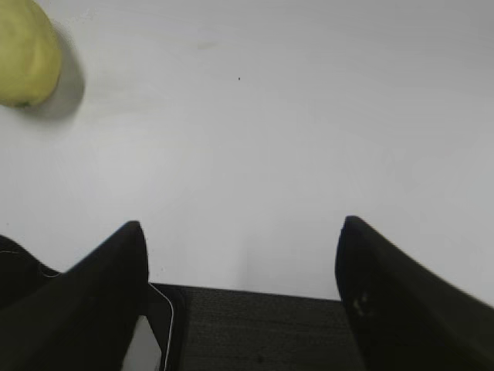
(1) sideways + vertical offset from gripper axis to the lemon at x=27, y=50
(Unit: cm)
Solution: 14.0 cm to the left; 4.1 cm up
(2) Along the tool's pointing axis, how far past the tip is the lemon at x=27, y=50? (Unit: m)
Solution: Around 0.167 m
